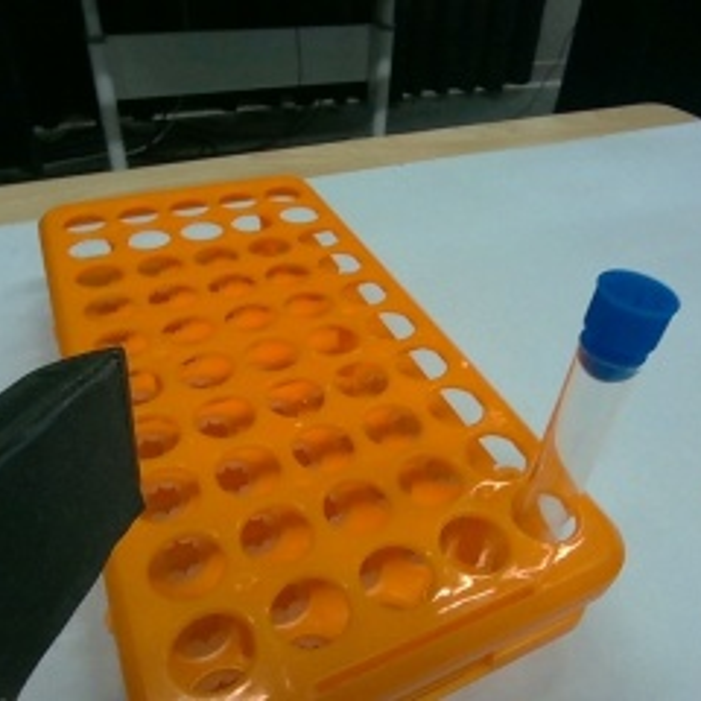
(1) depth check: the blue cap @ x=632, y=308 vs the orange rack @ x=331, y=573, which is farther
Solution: the orange rack
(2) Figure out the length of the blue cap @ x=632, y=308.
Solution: ~2.2 centimeters
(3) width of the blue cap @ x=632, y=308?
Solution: ~1.5 centimeters
